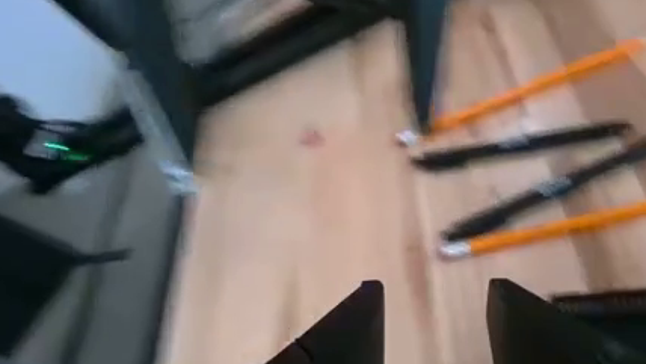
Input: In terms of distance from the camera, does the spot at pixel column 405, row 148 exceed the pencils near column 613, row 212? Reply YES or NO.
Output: YES
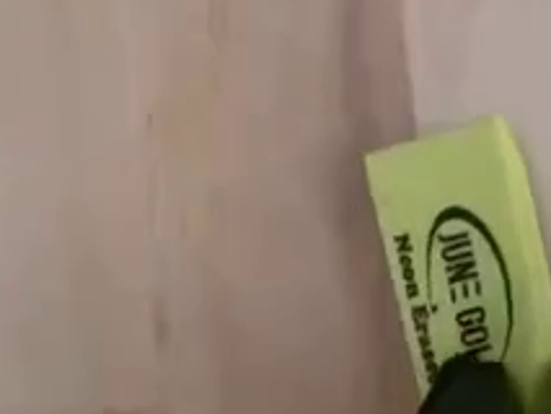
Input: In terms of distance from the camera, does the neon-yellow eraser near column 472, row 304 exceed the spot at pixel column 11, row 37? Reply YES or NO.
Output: NO
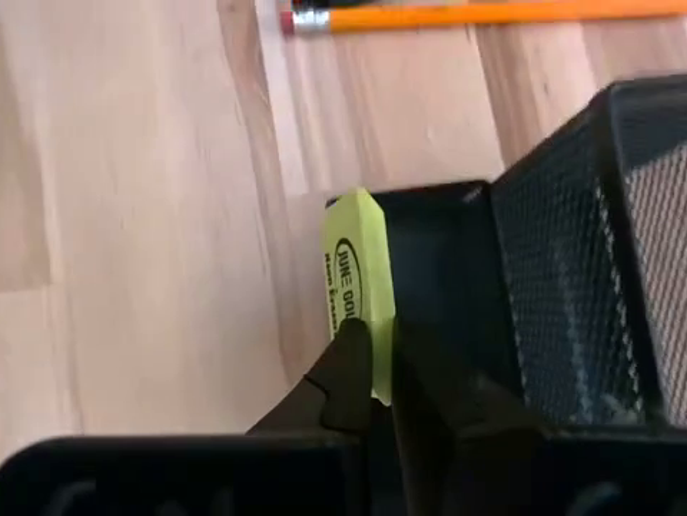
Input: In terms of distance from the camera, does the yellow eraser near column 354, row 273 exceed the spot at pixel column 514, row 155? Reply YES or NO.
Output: NO
